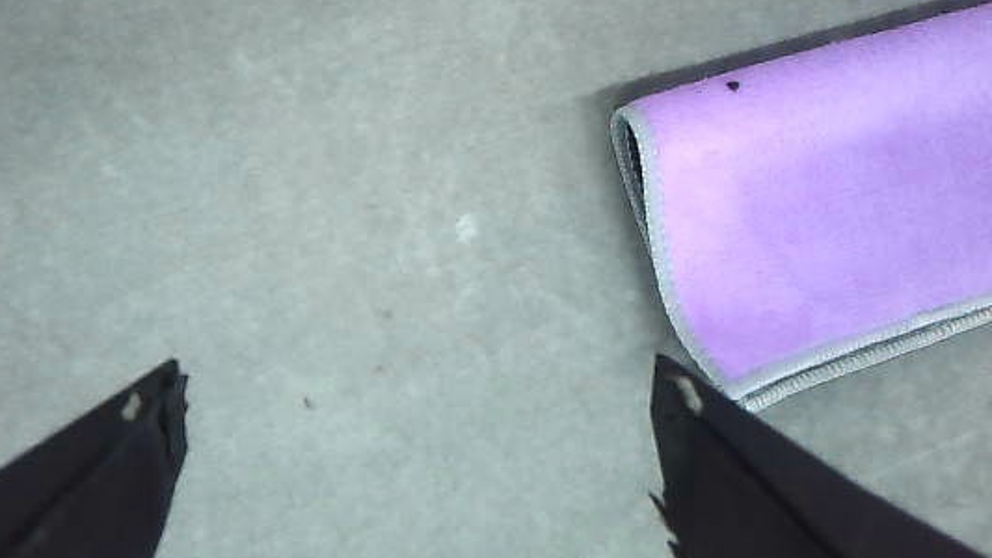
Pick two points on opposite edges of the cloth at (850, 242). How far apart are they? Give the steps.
Actual span ≈ 12.7 cm
Edge pixels: (796, 54), (884, 359)
Span in pixels = sqrt((884 - 796)^2 + (359 - 54)^2) = 317 px
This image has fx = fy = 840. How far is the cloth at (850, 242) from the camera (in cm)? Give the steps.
Depth = focal length * actual span / span in pixels = 840 * 12.7 / 317 = 33.7 cm
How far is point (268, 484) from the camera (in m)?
0.31
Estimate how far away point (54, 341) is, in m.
0.30
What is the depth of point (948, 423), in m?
0.35
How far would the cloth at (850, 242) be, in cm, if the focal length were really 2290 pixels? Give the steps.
Depth = focal length * actual span / span in pixels = 2290 * 12.7 / 317 = 91.7 cm
